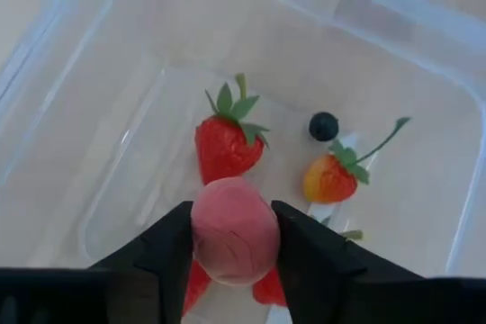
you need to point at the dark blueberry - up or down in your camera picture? Up
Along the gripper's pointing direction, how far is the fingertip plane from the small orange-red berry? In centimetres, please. About 3.8 cm
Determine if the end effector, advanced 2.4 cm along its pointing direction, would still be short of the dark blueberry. Yes
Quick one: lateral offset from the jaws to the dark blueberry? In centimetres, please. 5.6 cm to the right
